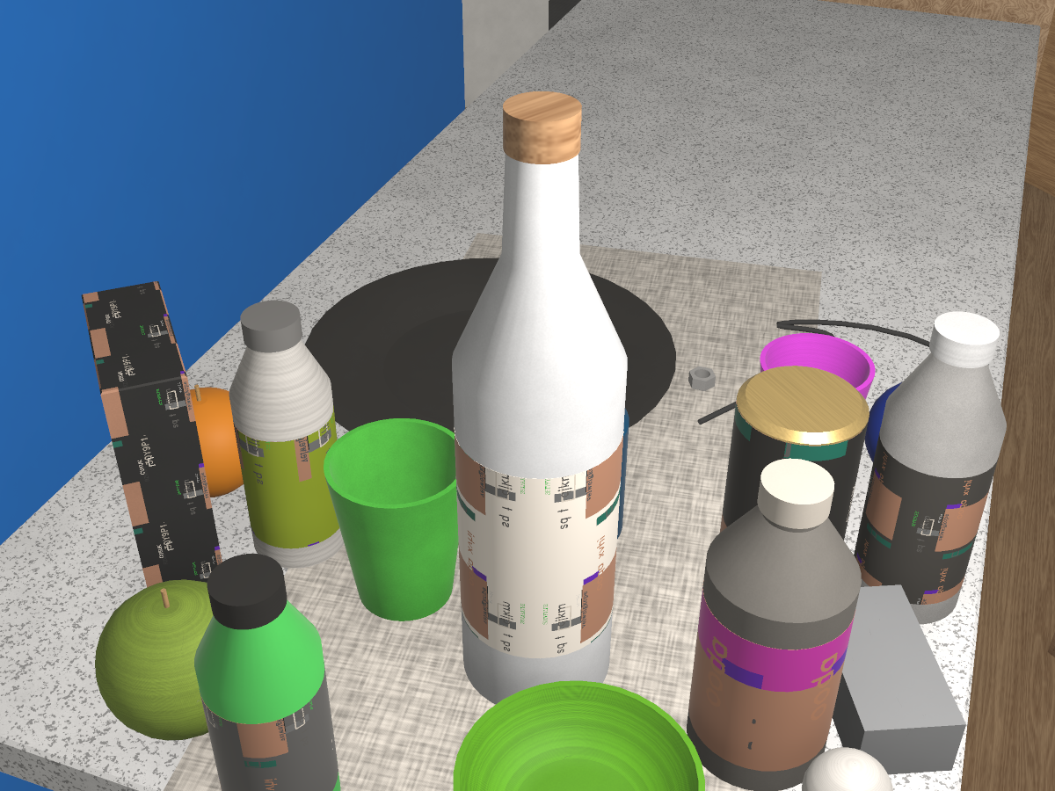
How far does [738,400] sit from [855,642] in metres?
0.132

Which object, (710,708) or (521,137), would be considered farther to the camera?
(710,708)

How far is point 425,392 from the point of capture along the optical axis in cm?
83.0

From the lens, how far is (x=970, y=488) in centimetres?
61.1

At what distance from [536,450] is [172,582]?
202mm

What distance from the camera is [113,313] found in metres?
0.602

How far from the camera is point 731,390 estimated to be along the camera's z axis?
84.0 centimetres

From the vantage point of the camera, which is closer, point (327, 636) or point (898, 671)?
point (898, 671)

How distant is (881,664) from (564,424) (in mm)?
213

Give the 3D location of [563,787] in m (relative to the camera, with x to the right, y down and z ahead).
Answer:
(0.017, 0.181, 0.572)

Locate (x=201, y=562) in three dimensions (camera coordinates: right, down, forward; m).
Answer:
(-0.163, 0.083, 0.619)

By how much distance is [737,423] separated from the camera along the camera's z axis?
2.056 feet

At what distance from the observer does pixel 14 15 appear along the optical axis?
3.044ft

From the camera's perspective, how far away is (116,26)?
3.411 feet

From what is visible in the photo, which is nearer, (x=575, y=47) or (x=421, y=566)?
(x=421, y=566)

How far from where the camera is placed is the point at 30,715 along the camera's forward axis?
61.1 centimetres

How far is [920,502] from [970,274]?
0.412 metres
